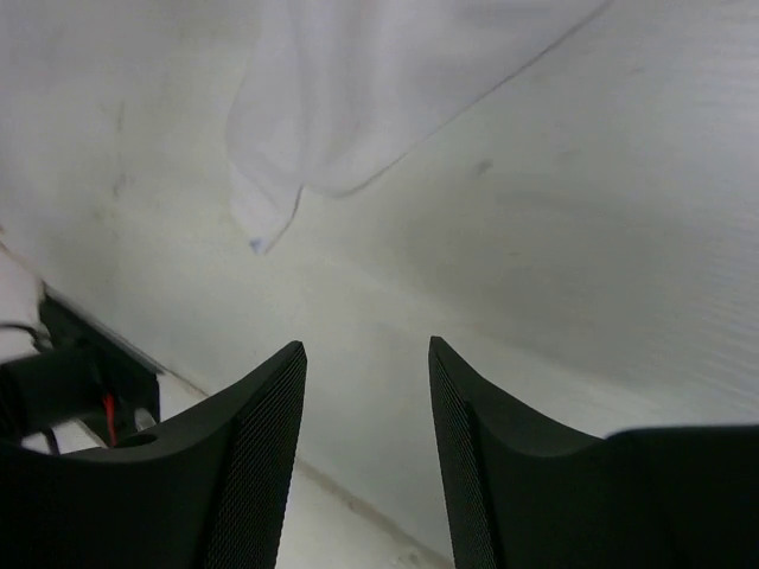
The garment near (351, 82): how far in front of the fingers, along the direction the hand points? Still 115mm.
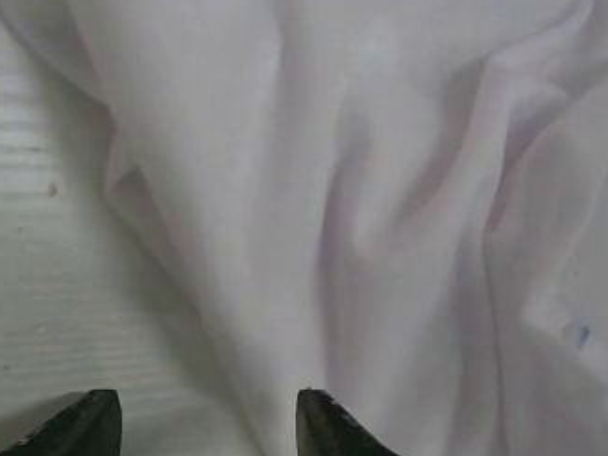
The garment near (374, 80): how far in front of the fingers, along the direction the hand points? Still 81mm.
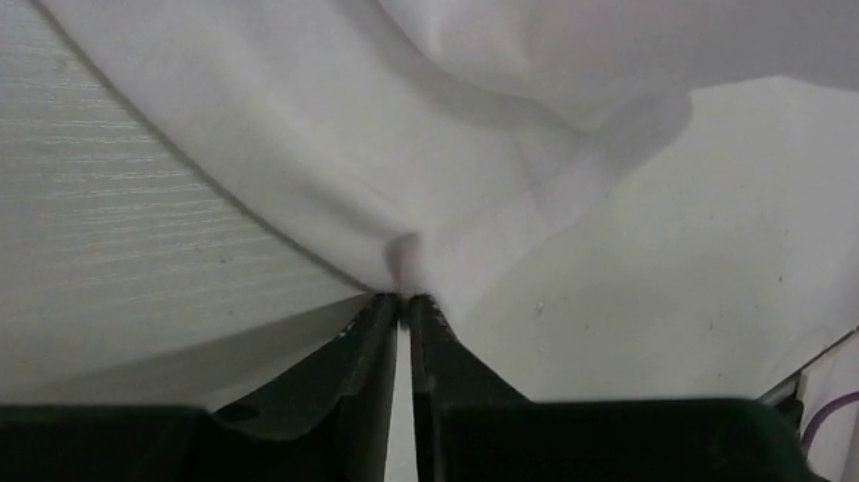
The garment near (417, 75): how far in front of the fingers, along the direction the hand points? Still 44mm.
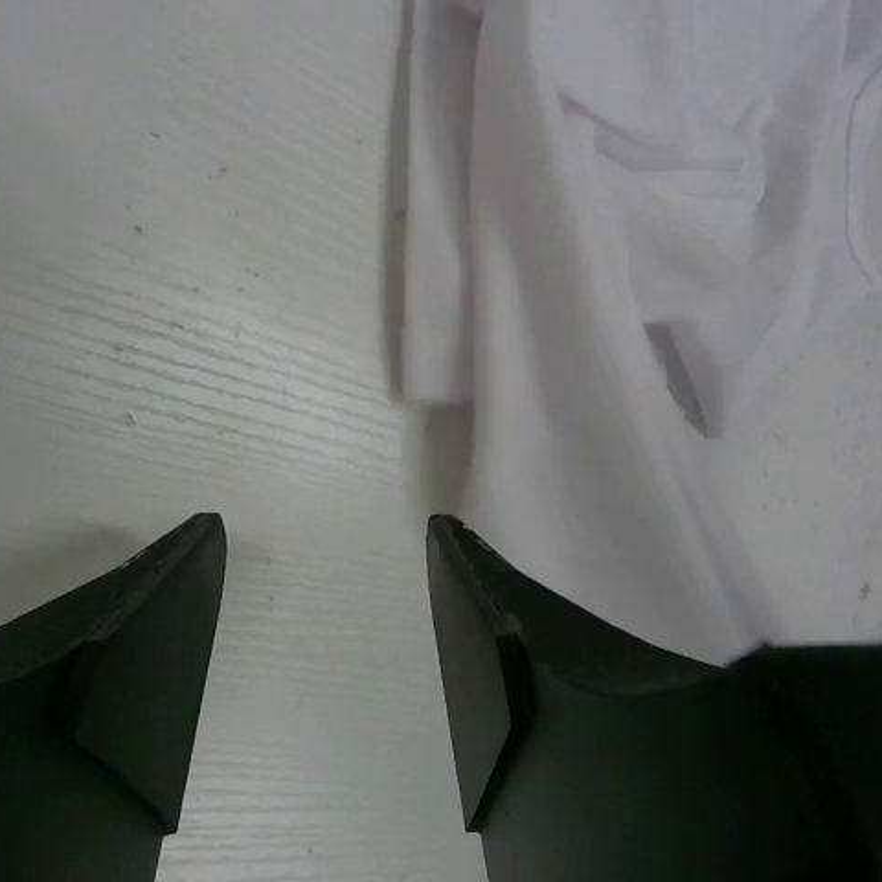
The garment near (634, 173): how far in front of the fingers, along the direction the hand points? Still 171mm.
